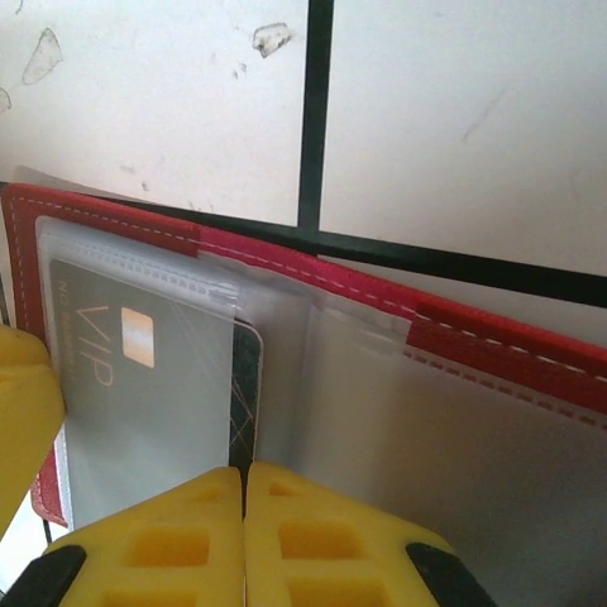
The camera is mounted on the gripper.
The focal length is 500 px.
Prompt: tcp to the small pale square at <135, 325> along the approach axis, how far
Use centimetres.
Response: 2.1

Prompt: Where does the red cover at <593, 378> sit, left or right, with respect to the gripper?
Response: right

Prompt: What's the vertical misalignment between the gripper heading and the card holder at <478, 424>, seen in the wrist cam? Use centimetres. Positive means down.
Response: -2.6

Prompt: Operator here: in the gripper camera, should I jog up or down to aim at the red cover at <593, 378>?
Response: up

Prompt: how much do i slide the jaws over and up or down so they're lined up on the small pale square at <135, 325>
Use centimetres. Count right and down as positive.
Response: (-2.2, -2.4)

